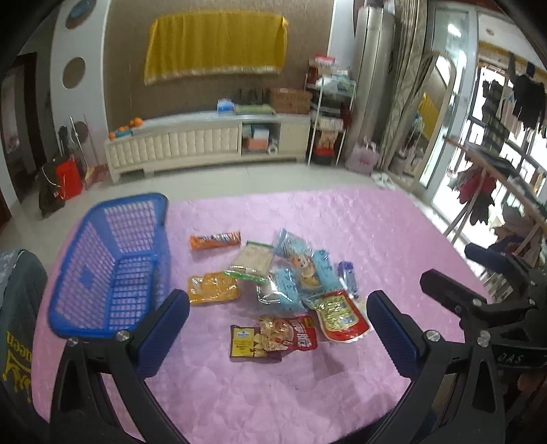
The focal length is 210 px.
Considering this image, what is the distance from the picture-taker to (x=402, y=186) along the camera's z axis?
1.784 meters

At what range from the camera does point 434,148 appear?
4.571 feet

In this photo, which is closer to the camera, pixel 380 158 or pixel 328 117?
pixel 328 117

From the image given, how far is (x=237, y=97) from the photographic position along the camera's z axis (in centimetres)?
158.2

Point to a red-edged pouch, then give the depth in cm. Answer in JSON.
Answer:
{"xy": [338, 316], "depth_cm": 31.0}

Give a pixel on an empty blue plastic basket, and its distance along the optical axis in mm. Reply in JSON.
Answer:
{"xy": [109, 263], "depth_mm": 325}

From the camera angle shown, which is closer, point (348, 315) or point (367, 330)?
point (367, 330)

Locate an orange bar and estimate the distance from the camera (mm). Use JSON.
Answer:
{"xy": [214, 240], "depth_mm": 407}

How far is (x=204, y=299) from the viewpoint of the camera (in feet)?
1.084

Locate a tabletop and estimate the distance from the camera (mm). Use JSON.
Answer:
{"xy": [376, 232], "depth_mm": 518}

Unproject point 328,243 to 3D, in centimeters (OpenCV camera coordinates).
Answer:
(11.8, 3.2, 47.4)

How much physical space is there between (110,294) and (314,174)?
164.3 centimetres

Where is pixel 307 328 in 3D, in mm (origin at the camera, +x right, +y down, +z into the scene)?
(49, 160, 311)

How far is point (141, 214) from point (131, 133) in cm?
140.3

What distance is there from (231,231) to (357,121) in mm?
1733

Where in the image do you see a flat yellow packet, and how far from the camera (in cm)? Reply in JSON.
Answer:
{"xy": [213, 288], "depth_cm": 35.1}

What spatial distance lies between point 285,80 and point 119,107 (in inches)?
61.37

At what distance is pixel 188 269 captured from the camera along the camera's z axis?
37.5 centimetres

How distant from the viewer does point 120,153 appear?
1.235 meters

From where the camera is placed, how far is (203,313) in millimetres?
316

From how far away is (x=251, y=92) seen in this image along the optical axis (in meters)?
1.580

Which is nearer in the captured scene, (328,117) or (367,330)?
(367,330)
